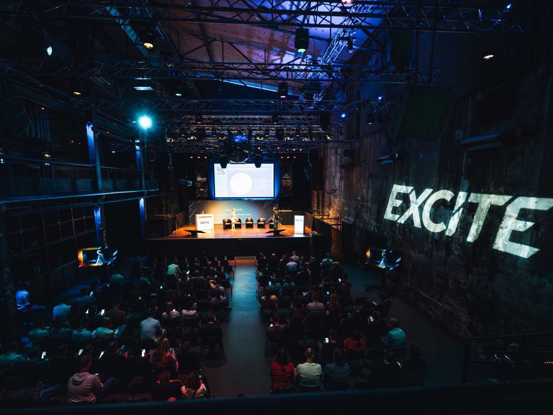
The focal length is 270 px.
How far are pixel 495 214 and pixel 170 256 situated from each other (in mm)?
13053

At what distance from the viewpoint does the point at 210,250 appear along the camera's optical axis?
49.5 feet

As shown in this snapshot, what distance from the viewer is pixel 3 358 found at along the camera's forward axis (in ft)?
15.7

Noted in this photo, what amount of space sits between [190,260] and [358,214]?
9145mm

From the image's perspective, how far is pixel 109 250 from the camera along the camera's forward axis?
8.96m

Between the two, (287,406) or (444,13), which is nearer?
(287,406)

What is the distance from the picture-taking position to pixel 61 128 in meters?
11.3

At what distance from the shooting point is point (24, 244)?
9.20 m

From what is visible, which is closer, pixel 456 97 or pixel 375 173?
pixel 456 97

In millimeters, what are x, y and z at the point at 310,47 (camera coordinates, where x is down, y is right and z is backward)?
(-6766, 1416, -11412)

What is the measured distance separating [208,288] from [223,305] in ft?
4.15

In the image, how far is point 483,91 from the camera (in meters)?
6.55

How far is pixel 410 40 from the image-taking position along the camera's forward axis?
820 cm

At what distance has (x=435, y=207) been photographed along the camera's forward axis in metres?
8.14

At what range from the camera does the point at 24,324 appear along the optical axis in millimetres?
7600

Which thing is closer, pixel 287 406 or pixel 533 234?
pixel 287 406

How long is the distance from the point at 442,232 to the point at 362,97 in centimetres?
793

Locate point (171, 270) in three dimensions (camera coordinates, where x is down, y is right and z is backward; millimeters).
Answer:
(2297, -3856, -9734)

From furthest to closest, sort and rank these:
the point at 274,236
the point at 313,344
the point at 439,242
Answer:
the point at 274,236
the point at 439,242
the point at 313,344

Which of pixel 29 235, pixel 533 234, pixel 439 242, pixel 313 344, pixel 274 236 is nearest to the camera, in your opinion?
pixel 533 234

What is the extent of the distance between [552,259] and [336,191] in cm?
1248

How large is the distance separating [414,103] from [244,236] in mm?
12318

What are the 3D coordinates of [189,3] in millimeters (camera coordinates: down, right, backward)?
(-5409, -2305, -7084)
